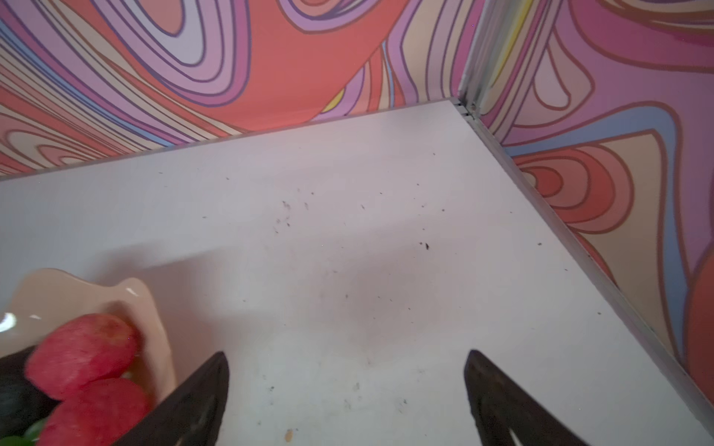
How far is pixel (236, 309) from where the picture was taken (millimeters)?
approx. 259 millimeters
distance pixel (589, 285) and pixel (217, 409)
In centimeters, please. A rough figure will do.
approx. 33 centimeters
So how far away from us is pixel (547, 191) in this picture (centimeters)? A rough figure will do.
approx. 36 centimeters
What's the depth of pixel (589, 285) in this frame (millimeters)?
approx. 250 millimeters
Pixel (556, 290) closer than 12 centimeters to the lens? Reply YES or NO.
NO
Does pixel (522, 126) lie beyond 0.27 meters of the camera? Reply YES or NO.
YES
